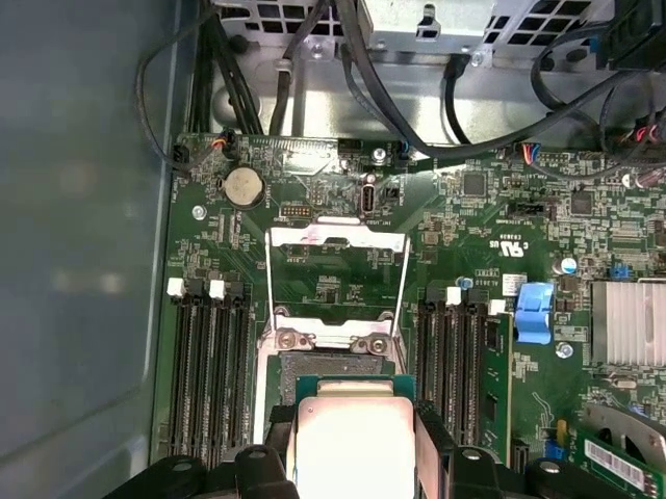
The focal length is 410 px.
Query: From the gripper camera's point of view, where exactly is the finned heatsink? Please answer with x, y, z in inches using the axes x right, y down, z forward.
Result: [5.9, 1.4, 8.1]
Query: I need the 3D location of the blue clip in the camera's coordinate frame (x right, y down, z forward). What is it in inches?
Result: [4.1, 1.1, 8.3]
